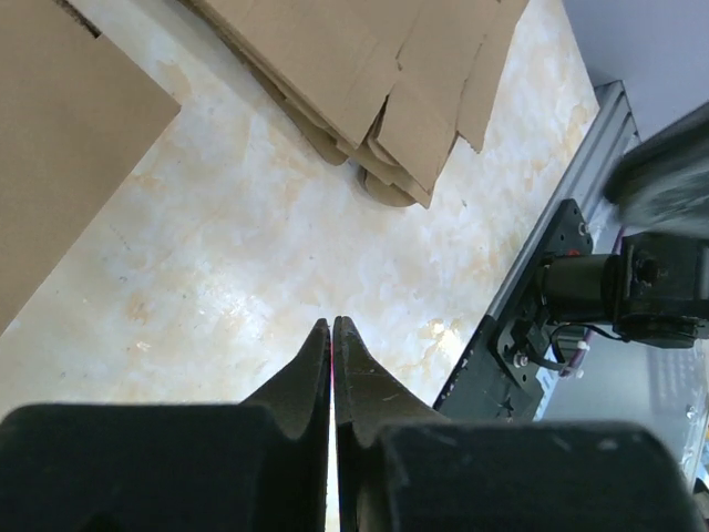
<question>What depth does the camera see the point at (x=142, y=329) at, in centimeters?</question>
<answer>I'd estimate 22.3 cm.</answer>
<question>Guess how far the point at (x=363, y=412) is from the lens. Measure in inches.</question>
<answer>Roughly 3.0 in from the viewpoint.</answer>
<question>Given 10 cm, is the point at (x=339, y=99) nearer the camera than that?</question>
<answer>no</answer>
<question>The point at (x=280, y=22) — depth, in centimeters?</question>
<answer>23.6 cm or so.</answer>
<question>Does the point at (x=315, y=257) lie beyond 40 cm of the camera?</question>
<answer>no</answer>
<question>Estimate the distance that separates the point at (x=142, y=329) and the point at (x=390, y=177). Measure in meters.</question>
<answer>They're about 0.168 m apart.</answer>
